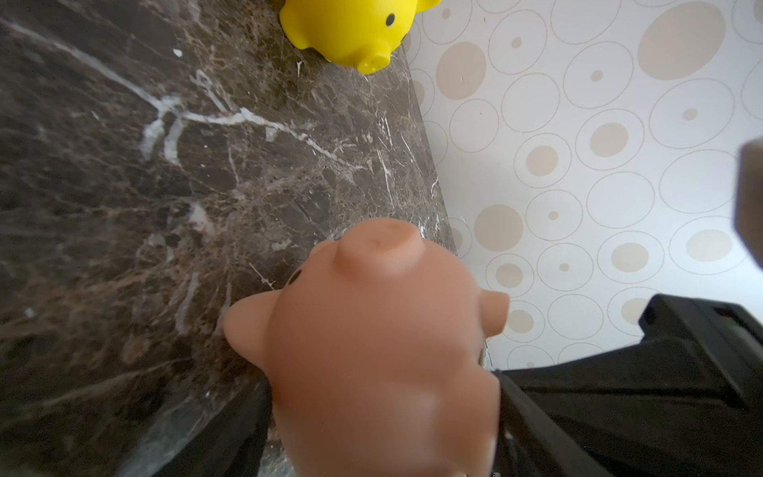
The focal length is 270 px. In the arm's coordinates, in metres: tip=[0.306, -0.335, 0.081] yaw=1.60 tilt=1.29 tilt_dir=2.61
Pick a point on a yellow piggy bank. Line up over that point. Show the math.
Yellow piggy bank: pixel (356, 32)
Going straight down, the gripper lands at: (377, 389)
Error right in the image ≈ -0.008 m
Error up in the image ≈ 0.214 m
Image right, in the arm's axes = (cos(yaw), sin(yaw)) = (cos(1.60), sin(1.60)) = (-0.029, 1.000)
Image up, in the arm's axes = (-sin(yaw), cos(yaw)) = (-1.000, -0.029)
Move = error right * image right + error up * image up = -0.008 * (-0.029, 1.000) + 0.214 * (-1.000, -0.029) = (-0.214, -0.014) m
New position = tip + move = (0.306, -0.335) + (-0.214, -0.014) = (0.092, -0.349) m
Length of the move = sqrt((-0.214)^2 + (-0.014)^2) = 0.214 m
Lined up already (within 0.02 m)? 0.214 >= 0.02, so no
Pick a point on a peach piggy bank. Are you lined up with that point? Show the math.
Peach piggy bank: pixel (364, 342)
Going straight down, the gripper lands at: (377, 389)
Error right in the image ≈ -0.019 m
Error up in the image ≈ 0.013 m
Image right, in the arm's axes = (cos(yaw), sin(yaw)) = (cos(1.60), sin(1.60)) = (-0.029, 1.000)
Image up, in the arm's axes = (-sin(yaw), cos(yaw)) = (-1.000, -0.029)
Move = error right * image right + error up * image up = -0.019 * (-0.029, 1.000) + 0.013 * (-1.000, -0.029) = (-0.012, -0.019) m
New position = tip + move = (0.306, -0.335) + (-0.012, -0.019) = (0.294, -0.354) m
Length of the move = sqrt((-0.012)^2 + (-0.019)^2) = 0.022 m
Lined up (within 0.02 m)? 0.022 >= 0.02, so no
